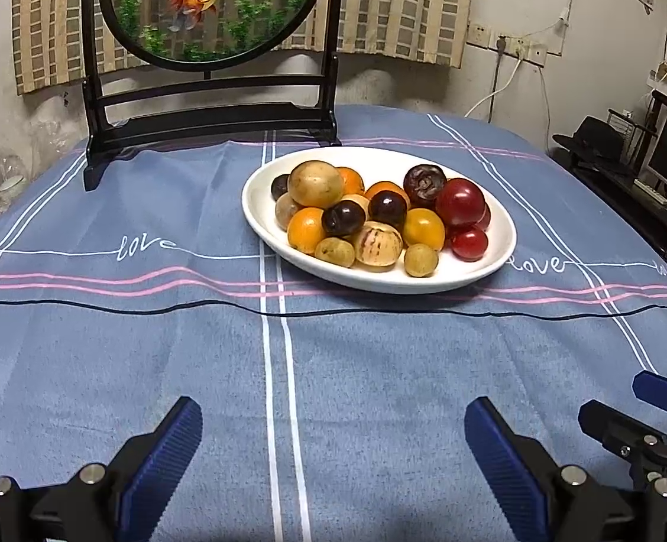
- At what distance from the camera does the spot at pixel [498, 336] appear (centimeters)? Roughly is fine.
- 24 cm
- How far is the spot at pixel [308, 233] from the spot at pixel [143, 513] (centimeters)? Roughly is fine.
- 23 cm
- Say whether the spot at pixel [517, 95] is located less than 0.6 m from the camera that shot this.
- no
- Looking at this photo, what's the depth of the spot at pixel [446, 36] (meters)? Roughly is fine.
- 0.87 m
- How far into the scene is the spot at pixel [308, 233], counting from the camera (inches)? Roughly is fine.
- 11 in
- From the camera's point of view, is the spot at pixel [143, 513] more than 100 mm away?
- no
